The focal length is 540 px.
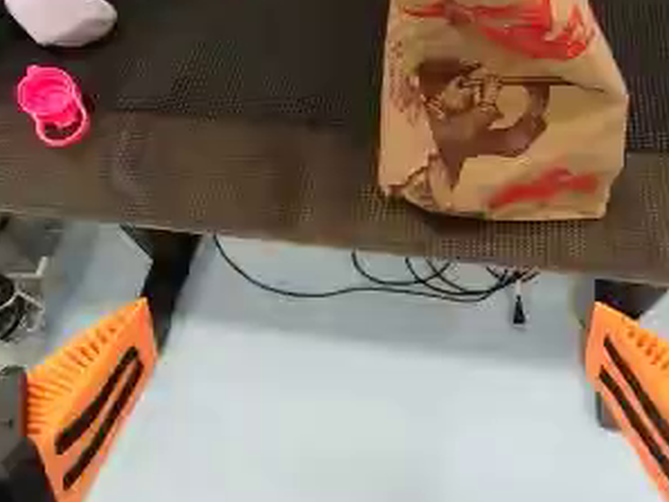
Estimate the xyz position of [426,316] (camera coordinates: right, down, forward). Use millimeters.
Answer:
(184, 127, 1073)

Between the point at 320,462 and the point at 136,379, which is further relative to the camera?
the point at 320,462

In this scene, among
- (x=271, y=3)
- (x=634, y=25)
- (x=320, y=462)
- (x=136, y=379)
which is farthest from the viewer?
(x=320, y=462)

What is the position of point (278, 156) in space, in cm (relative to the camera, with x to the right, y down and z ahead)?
(-4.9, -8.4, 46.8)

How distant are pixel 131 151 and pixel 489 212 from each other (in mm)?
317

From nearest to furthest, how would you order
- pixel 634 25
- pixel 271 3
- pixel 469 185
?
pixel 469 185 < pixel 634 25 < pixel 271 3

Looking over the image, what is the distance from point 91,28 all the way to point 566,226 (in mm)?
490

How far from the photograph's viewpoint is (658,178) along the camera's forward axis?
1.365ft

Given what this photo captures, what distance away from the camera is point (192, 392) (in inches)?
41.48

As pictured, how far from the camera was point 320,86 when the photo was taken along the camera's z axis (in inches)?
19.78

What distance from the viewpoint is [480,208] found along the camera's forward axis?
381 mm

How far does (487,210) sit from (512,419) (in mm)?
708

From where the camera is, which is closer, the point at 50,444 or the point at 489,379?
the point at 50,444

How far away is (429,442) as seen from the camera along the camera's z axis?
0.97 metres

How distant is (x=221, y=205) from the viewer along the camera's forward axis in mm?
452

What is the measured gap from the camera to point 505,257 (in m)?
0.40

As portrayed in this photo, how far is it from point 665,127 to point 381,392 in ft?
2.34

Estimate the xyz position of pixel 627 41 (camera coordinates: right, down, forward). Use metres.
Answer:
(0.284, -0.204, 0.488)

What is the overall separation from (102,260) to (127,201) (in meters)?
0.80

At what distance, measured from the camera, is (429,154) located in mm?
368

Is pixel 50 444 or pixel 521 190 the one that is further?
pixel 521 190

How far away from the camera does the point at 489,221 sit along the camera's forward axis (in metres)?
0.41

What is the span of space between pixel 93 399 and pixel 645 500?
1022 millimetres
